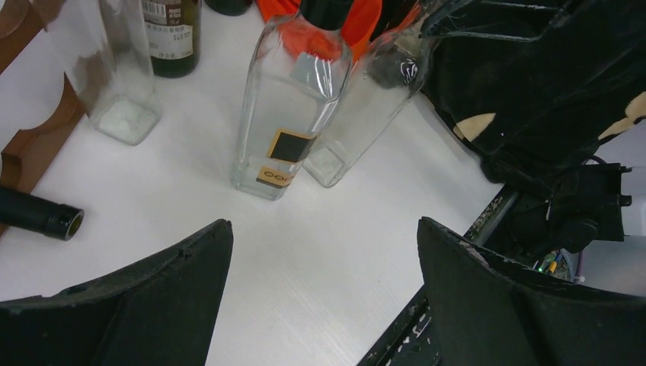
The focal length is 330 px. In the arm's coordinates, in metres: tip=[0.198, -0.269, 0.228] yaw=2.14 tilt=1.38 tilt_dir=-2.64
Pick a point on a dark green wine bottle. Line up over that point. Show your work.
Dark green wine bottle: pixel (171, 15)
Spot straight below the gripper: (256, 298)
Offset right in the image ≈ -0.120 m
Offset up in the image ≈ 0.245 m
Image right, in the arm's axes = (cos(yaw), sin(yaw)) = (cos(2.14), sin(2.14)) = (-0.539, 0.842)
Image up, in the arm's axes = (-sin(yaw), cos(yaw)) = (-0.842, -0.539)
Move = offset right · image right + offset up · image up = -0.120 · (-0.539, 0.842) + 0.245 · (-0.842, -0.539) = (-0.142, -0.233) m
Target = tip + move = (0.198, -0.269) + (-0.142, -0.233) = (0.056, -0.502) m
Distance to move = √((-0.142)² + (-0.233)²) = 0.273 m
Already lined up (within 0.02 m)? 0.273 ≥ 0.02, so no
